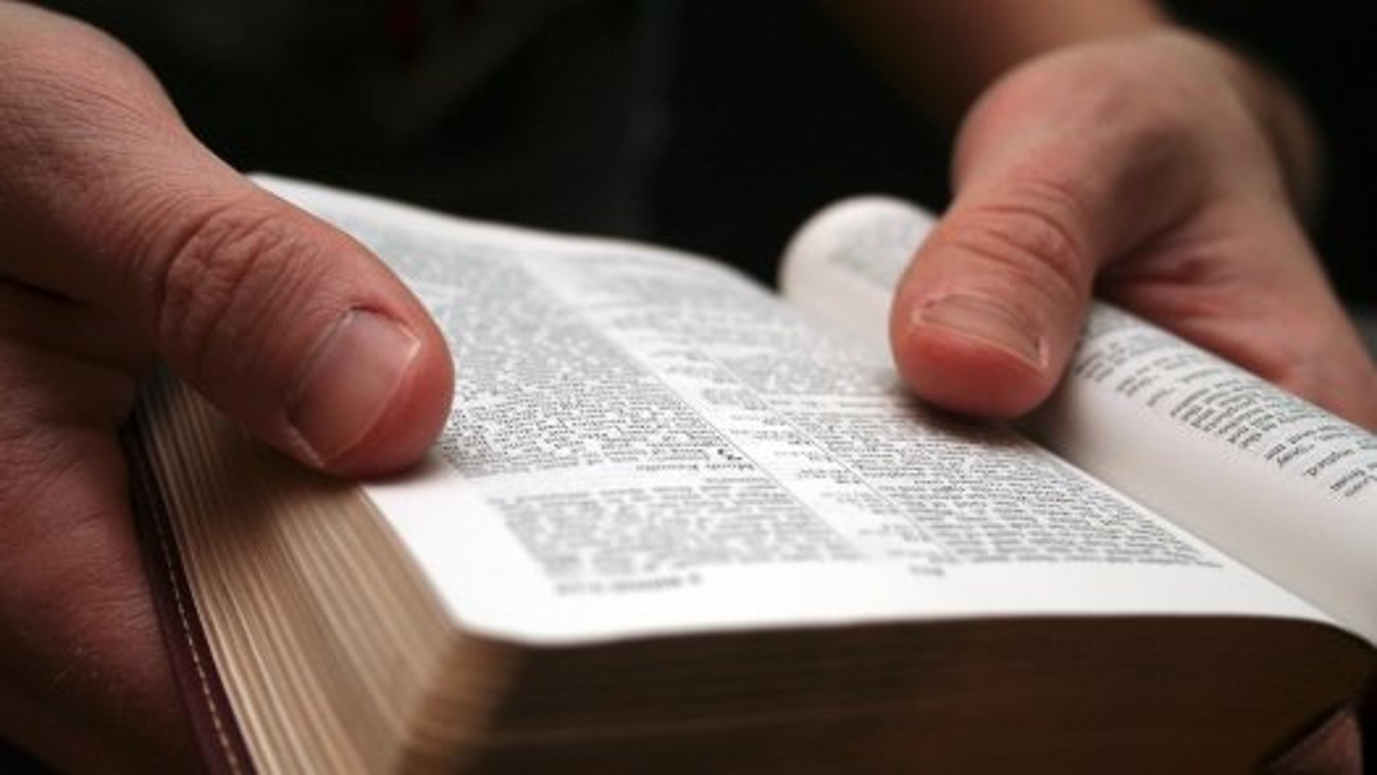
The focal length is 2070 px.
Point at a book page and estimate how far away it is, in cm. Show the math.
Location: (723, 466)
Endpoints: (282, 190), (1315, 616)
Size in the image = sqrt((1315 - 282)**2 + (616 - 190)**2) = 1117 px
Real size ~ 13.0 cm
Distance from the camera = focal length * real size / size in the image = 2070 * 13.0 / 1117 = 24.1 cm
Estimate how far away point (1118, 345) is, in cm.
30.1
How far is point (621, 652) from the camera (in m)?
0.20
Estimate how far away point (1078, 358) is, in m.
0.30
